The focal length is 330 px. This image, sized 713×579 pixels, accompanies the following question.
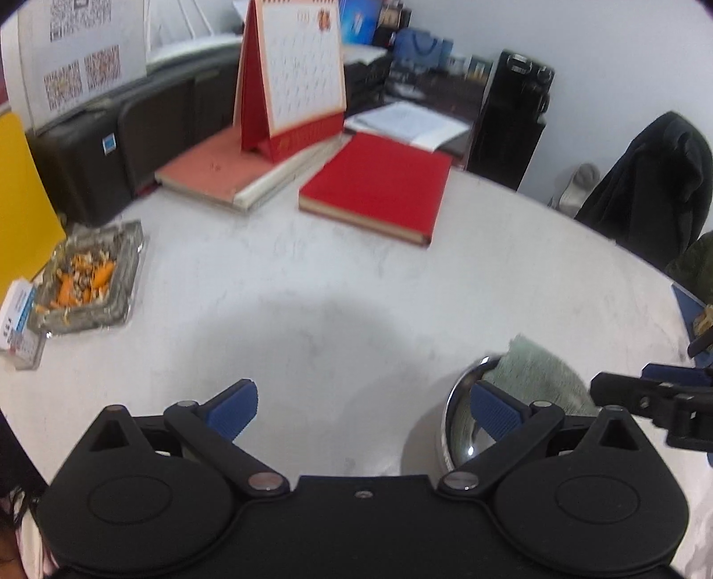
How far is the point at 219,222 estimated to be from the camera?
39.3 cm

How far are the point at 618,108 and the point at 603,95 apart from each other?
0.115 metres

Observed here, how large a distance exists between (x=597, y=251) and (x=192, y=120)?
71.1 centimetres

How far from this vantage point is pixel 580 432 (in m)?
0.074

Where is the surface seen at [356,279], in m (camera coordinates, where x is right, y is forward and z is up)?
(-0.008, 0.362, 0.030)

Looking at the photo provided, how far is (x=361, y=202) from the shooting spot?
1.350ft

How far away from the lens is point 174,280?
1.080 ft

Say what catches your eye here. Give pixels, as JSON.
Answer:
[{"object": "bowl", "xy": [463, 427]}]

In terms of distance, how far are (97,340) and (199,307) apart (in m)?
0.125

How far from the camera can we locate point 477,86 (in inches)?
47.60

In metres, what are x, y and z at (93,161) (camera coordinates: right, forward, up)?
(-0.350, 0.294, 0.188)

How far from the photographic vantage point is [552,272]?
1.382ft

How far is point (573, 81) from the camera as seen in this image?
4.155 feet

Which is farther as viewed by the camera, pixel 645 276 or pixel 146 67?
pixel 645 276

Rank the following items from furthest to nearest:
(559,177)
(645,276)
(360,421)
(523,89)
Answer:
(559,177), (523,89), (645,276), (360,421)

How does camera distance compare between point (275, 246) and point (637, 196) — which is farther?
point (637, 196)

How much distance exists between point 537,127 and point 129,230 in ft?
5.913

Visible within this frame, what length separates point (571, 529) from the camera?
0.041 m
